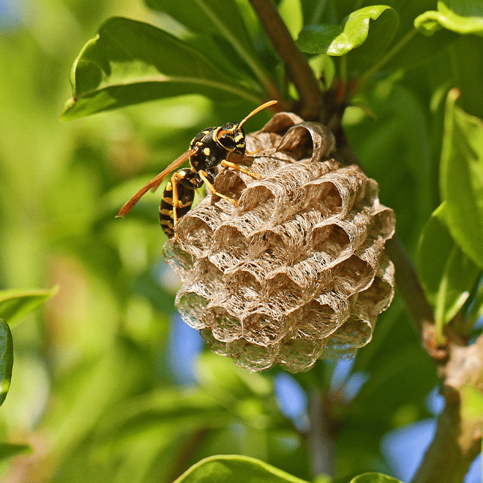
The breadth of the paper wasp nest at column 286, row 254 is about 0.025 m.
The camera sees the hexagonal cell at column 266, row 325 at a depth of 0.108 m.
